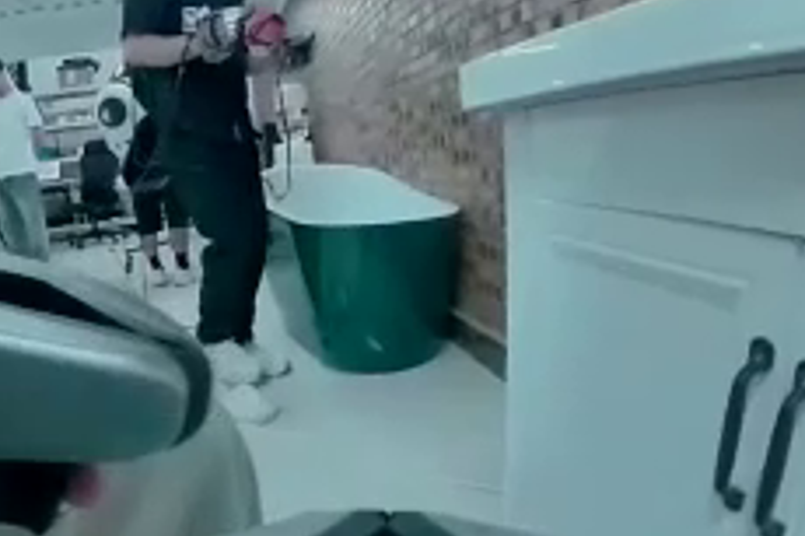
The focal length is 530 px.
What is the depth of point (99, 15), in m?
4.790
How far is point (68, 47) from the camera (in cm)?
477.4
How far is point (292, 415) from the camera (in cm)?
149.2
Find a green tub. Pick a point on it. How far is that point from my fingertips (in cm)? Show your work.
Where the fingertips would meet: pixel (353, 484), depth ~ 10.7 cm
Green tub: pixel (365, 271), depth ~ 165.1 cm
Forward = object depth - fingertip depth = 165.1 - 10.7 = 154.4 cm
Right of the fingertips ~ -5.7 cm
Down from the fingertips ~ 6.0 cm
Total distance = sqrt(forward**2 + right**2 + down**2) = sqrt(154.4**2 + (-5.7)**2 + 6.0**2) = 154.6 cm
